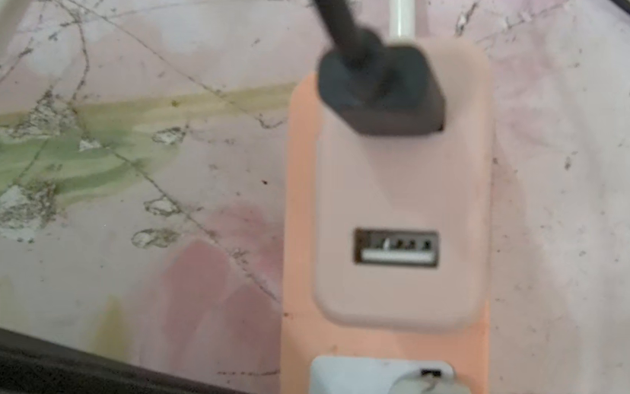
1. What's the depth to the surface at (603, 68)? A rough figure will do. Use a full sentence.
In camera coordinates, the surface at (603, 68) has a depth of 0.13 m.
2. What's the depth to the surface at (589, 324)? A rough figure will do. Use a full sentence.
In camera coordinates, the surface at (589, 324) has a depth of 0.13 m.
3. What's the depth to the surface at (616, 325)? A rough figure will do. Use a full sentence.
In camera coordinates, the surface at (616, 325) has a depth of 0.13 m.
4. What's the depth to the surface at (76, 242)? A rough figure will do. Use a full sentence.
In camera coordinates, the surface at (76, 242) has a depth of 0.18 m.
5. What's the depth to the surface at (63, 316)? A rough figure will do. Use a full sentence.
In camera coordinates, the surface at (63, 316) has a depth of 0.18 m.
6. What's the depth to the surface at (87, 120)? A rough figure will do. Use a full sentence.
In camera coordinates, the surface at (87, 120) has a depth of 0.18 m.
